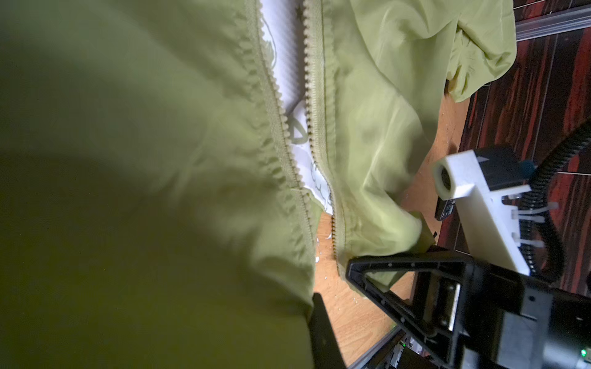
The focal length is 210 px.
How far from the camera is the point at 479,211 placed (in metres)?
0.142

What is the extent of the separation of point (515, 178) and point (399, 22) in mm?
134

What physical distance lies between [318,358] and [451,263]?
4.52 inches

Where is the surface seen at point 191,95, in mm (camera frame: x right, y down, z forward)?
(-44, -34, 81)

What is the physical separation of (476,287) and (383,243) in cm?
5.8

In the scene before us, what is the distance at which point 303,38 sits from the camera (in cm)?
10.8

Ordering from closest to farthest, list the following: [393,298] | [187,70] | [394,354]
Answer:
[187,70] → [393,298] → [394,354]

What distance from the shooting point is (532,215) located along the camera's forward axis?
137 mm

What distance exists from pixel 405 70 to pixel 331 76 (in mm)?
127

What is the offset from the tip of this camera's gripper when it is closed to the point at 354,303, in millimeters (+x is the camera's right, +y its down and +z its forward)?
(52, 61, 122)

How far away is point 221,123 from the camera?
0.090 meters

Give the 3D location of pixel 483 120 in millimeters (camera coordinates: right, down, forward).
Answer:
(509, -182, 589)

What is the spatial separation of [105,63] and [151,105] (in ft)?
0.049

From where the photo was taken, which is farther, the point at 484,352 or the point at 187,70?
the point at 484,352

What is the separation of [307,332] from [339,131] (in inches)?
3.62

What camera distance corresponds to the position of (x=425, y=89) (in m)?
0.198

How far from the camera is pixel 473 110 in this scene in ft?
2.005

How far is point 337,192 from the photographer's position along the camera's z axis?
139 mm

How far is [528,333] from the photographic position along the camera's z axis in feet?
0.354

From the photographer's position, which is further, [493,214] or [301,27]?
[493,214]

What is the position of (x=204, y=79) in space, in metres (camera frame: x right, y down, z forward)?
(-0.040, -0.040, 0.082)

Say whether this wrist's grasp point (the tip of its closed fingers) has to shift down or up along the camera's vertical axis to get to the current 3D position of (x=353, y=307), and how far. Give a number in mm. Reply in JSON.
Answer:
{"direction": "down", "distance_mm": 67}

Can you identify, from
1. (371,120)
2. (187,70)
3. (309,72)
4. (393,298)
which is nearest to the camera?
(187,70)

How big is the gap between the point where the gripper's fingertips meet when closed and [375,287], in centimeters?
8.0

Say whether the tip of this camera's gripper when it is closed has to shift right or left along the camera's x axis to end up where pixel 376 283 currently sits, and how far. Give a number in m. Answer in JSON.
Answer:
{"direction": "right", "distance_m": 0.055}

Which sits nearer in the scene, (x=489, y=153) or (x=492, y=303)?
(x=492, y=303)

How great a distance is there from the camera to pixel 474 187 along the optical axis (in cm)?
14.2
